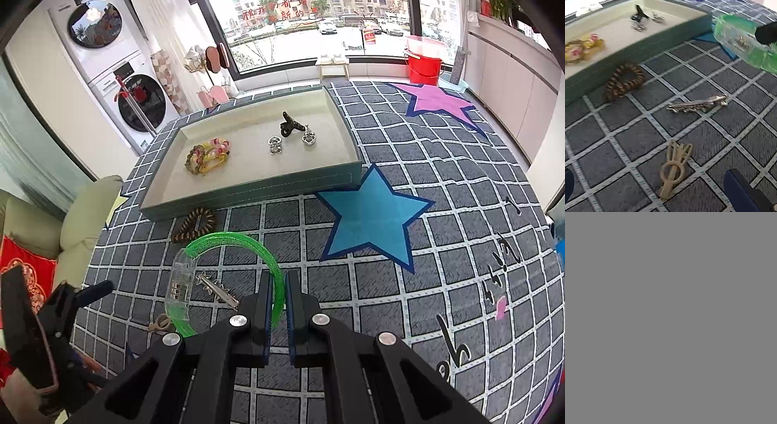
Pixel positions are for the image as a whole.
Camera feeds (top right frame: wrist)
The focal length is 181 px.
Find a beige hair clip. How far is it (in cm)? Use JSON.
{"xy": [674, 169], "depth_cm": 12.5}
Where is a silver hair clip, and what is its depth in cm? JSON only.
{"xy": [698, 103], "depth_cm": 16.2}
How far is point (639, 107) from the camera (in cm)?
16.9
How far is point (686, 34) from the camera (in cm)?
21.9
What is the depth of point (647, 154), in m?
0.138
